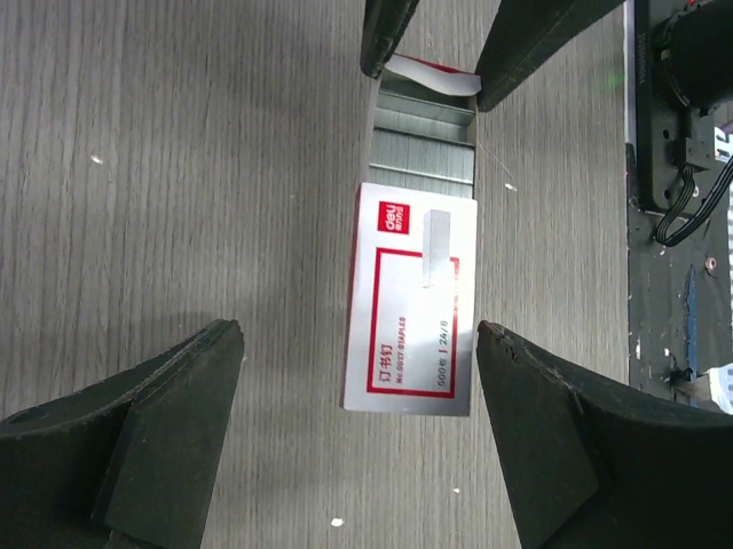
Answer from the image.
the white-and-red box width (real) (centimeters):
3.8
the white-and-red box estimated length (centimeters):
6.8
